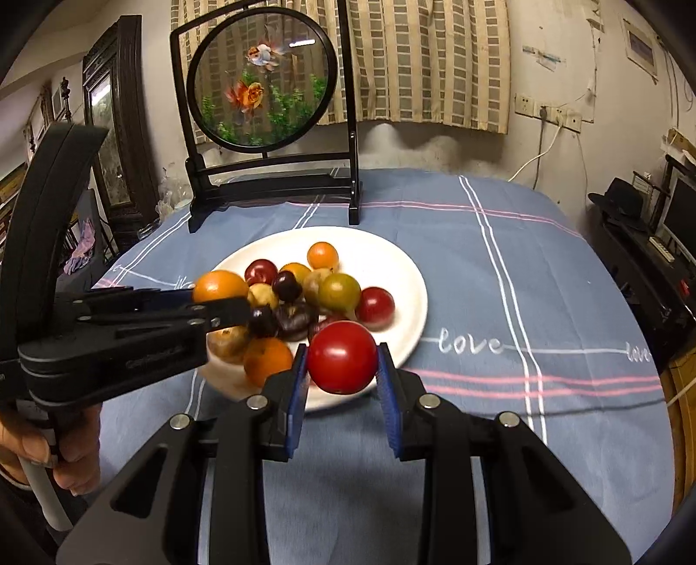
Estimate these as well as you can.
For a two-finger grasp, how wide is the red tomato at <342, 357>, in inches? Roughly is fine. 1 inch.
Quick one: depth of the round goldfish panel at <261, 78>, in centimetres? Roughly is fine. 35 centimetres.
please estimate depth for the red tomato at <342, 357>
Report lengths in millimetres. 103 millimetres.
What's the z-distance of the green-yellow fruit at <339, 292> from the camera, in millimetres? 226 millimetres.
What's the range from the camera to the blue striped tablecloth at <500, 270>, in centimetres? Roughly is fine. 30 centimetres.
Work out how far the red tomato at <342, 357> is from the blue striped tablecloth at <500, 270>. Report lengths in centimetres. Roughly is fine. 29 centimetres.
